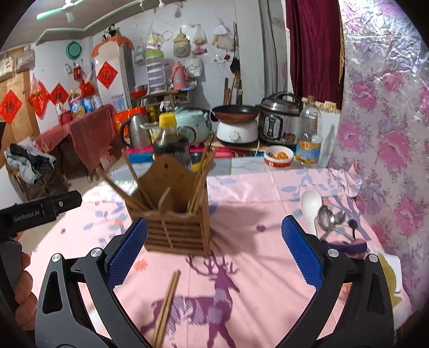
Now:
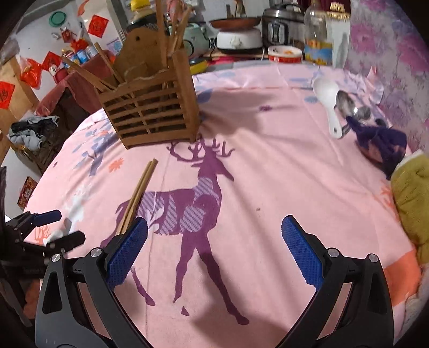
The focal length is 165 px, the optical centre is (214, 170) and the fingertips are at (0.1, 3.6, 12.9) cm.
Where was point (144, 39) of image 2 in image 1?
[172, 169]
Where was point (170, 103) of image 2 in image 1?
[193, 234]
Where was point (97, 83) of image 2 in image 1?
[129, 201]
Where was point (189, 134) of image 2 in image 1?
[205, 253]
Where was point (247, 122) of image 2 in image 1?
[247, 243]
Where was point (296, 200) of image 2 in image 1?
[280, 303]
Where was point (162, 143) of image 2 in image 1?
[181, 254]
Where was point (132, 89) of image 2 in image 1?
[163, 219]
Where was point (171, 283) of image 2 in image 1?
out of view
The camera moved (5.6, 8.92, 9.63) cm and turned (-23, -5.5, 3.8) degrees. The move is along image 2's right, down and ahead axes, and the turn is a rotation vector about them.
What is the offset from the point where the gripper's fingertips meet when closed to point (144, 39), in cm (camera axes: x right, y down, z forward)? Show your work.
Same point in image 1: (172, 169)
Lens distortion: too large to triangulate
Estimated depth ≈ 17.7 cm
Right of the camera ≈ -10.8 cm
Down from the camera ≈ -20.3 cm
Offset = (right, down, depth) - fingertips = (-10.8, -20.3, 17.7) - (0.1, 3.6, 12.9) = (-10.9, -23.9, 4.8) cm
If I closed now, would that point be between the fingertips? no
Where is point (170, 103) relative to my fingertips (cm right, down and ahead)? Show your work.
Same point in image 1: (193, 234)
Lens distortion: too large to triangulate
Estimated depth ≈ 20.5 cm
Right of the camera ≈ -6.0 cm
Down from the camera ≈ -9.1 cm
Offset = (right, down, depth) - fingertips = (-6.0, -9.1, 20.5) - (0.1, 3.6, 12.9) = (-6.1, -12.7, 7.6) cm
If I closed now, would that point be between the fingertips? no
